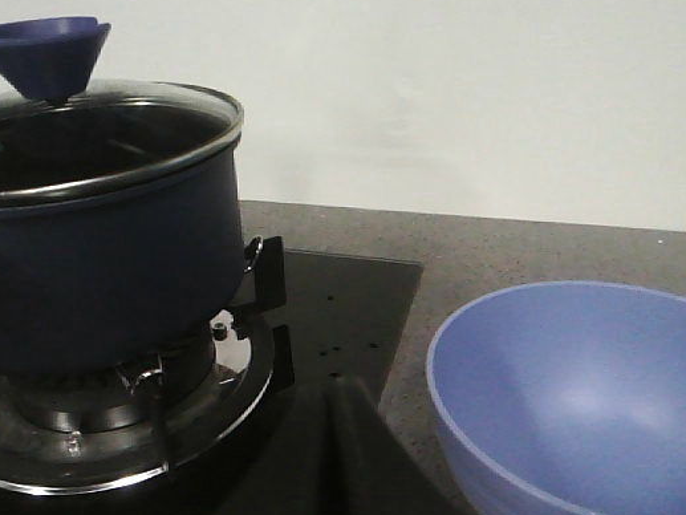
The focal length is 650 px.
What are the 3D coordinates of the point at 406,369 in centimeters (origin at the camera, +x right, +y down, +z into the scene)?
(3.7, 6.6, 38.3)

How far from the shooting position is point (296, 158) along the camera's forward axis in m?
0.584

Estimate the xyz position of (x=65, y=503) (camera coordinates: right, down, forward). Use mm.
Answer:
(-126, 111, 296)

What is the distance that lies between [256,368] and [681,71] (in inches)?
15.16

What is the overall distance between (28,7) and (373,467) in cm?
60.6

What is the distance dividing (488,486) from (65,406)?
0.209 m

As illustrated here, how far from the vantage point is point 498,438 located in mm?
316

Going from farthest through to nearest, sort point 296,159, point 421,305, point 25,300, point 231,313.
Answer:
point 296,159 > point 421,305 > point 231,313 > point 25,300

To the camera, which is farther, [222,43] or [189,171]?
[222,43]

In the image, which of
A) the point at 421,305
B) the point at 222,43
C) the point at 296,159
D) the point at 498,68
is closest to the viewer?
the point at 421,305

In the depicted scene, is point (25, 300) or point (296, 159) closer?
point (25, 300)

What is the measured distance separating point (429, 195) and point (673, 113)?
0.651 feet

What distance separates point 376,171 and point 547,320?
0.282 metres

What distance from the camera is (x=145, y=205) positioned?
26.3 cm

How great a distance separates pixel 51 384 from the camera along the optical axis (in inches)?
12.56

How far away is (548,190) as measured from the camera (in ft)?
1.812

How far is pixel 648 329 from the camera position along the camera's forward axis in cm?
31.2

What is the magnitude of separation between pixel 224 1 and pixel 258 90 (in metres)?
0.075

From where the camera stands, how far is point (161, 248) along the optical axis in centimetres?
27.6

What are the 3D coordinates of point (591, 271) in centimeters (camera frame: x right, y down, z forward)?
(17.9, 1.0, 47.4)

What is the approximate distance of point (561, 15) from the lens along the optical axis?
49.2 centimetres

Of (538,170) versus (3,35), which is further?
(538,170)

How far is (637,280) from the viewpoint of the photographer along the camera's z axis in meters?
0.460
